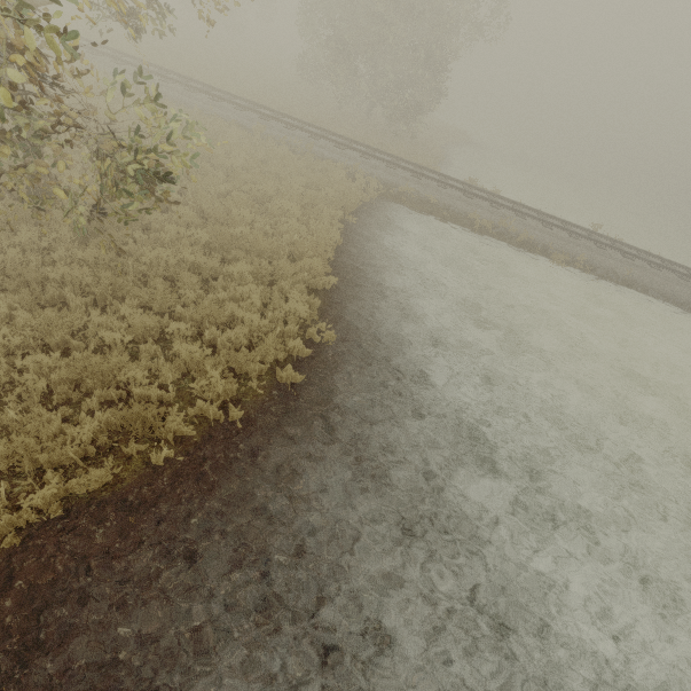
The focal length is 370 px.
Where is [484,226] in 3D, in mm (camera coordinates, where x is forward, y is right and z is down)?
(17126, 6512, -5611)

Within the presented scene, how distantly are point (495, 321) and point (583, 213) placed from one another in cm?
2437

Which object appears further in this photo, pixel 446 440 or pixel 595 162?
pixel 595 162

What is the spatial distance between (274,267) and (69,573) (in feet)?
23.5

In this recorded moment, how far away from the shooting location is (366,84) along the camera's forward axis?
26372 mm

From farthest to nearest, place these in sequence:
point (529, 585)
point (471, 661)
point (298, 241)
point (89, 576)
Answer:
point (298, 241)
point (529, 585)
point (471, 661)
point (89, 576)

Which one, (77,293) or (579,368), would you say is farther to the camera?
(579,368)

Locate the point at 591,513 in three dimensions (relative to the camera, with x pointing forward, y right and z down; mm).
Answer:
(7022, 4691, 3200)

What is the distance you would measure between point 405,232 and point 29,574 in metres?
14.1

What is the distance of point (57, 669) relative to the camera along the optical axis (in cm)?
362

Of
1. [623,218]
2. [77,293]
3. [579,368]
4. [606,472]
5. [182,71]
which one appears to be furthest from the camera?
[623,218]

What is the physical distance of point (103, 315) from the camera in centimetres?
670

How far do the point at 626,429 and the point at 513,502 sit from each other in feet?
16.5

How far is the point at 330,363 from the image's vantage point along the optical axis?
7.80 m

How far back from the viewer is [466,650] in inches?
188

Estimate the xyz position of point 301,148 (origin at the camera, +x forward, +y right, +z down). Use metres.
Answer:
(17.52, -2.10, -9.51)

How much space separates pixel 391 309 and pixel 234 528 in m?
6.76

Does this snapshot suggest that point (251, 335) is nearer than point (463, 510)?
No

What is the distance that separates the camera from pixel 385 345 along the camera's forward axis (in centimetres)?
884

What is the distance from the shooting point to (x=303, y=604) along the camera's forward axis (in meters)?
4.59

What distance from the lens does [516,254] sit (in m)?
16.8

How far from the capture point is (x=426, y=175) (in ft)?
61.0

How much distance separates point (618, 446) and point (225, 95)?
23.7m
